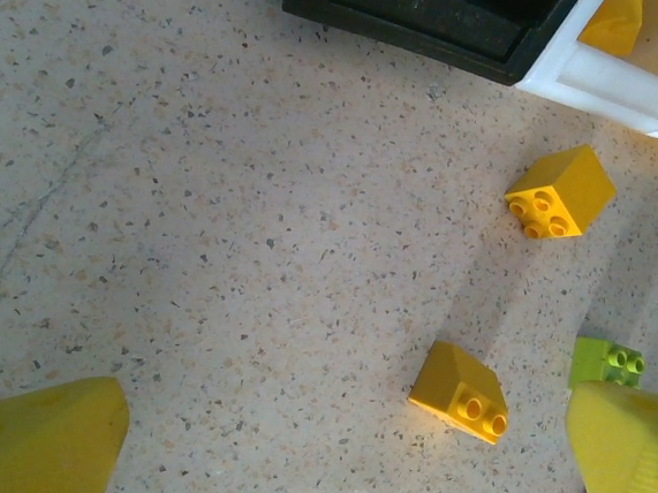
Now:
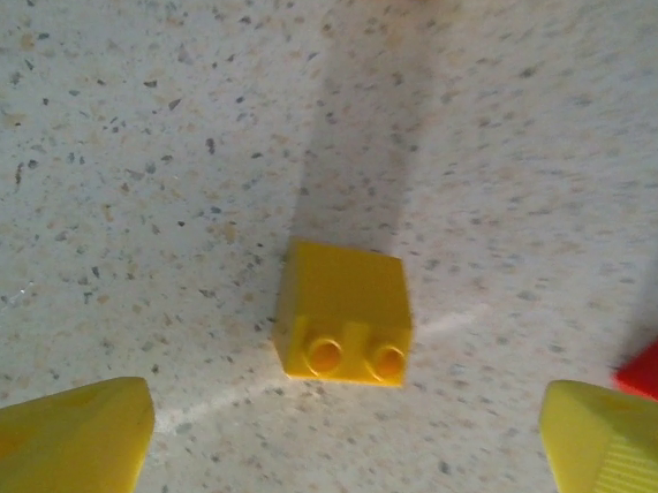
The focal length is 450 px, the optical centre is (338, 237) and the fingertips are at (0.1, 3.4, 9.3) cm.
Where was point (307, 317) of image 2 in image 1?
[464, 383]
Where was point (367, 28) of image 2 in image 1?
[499, 242]
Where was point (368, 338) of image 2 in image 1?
[489, 408]
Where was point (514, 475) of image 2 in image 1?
out of view
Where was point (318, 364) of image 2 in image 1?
[470, 411]
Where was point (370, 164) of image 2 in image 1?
[483, 313]
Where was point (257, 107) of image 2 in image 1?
[441, 263]
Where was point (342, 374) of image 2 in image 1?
[473, 425]
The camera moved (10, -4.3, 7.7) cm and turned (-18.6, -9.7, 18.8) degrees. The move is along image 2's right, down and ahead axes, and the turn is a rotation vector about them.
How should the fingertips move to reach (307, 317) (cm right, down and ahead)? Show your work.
In image 1: (464, 383)
Lens distortion: small
Without the rotation = (464, 383) rotated by (18.6, 9.7, -18.8) degrees = (563, 177)
Parallax in x = 563 - 307 = 256 px
Pixels from centre = 563 - 338 = 225 px
Depth = (focal length × move right - pixels from centre × move ahead) / parallax = (450 × 10 - 225 × 7.7) / 256 = (4500 - 1732.5) / 256 = 2767.5 / 256 = 10.8 cm
Right of the camera = (x - centre x) × depth / focal length = (307 - 338) × 10.8 / 450 = -0.7 cm
Down from the camera = (y - centre y) × depth / focal length = (317 - 237) × 10.8 / 450 = 1.9 cm
Offset = (right, down, depth) - fingertips = (-0.7, 1.9, 10.8) - (0.1, 3.4, 9.3) = (-0.8, -1.5, 1.5) cm
Would the fingertips close on that exact spot? no
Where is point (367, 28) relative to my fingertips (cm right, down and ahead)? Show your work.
In image 1: (499, 242)
Lens distortion: small
Without the rotation = (499, 242) rotated by (18.6, 9.7, -18.8) degrees = (572, 11)
Parallax in x = 572 - 367 = 205 px
Pixels from centre = 572 - 338 = 234 px
Depth = (focal length × move right - pixels from centre × move ahead) / parallax = (450 × 10 - 234 × 7.7) / 205 = (4500 - 1801.8) / 205 = 2698.2 / 205 = 13.2 cm
Right of the camera = (x - centre x) × depth / focal length = (367 - 338) × 13.2 / 450 = 0.9 cm
Down from the camera = (y - centre y) × depth / focal length = (28 - 237) × 13.2 / 450 = -6.1 cm
Offset = (right, down, depth) - fingertips = (0.9, -6.1, 13.2) - (0.1, 3.4, 9.3) = (0.8, -9.5, 3.9) cm
Would the fingertips close on that exact spot? no
